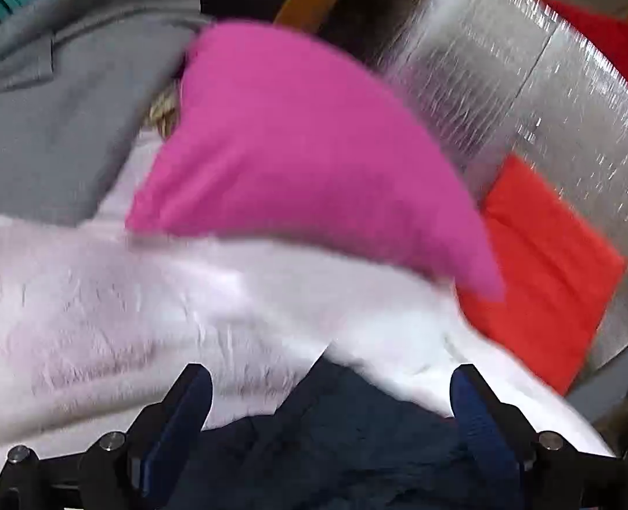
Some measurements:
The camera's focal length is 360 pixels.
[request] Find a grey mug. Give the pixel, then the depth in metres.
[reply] There isn't a grey mug in this view.
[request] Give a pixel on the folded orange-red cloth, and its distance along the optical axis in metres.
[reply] x=544, y=270, 0.584 m
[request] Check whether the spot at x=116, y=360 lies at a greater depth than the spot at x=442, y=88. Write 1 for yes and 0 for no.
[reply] 0
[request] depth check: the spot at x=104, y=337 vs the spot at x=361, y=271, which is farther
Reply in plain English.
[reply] It's the spot at x=361, y=271.
